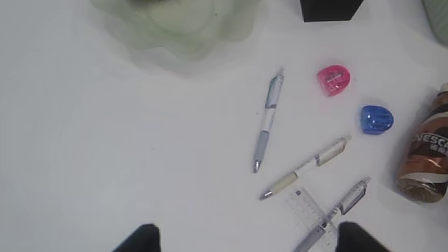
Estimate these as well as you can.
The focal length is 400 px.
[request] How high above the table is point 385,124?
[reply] 1.9cm
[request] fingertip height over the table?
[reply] 35.7cm
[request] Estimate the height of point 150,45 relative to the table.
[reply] 1.7cm
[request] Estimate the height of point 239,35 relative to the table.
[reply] 1.8cm
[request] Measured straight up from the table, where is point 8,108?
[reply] 0.0cm
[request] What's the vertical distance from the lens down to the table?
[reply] 48.0cm
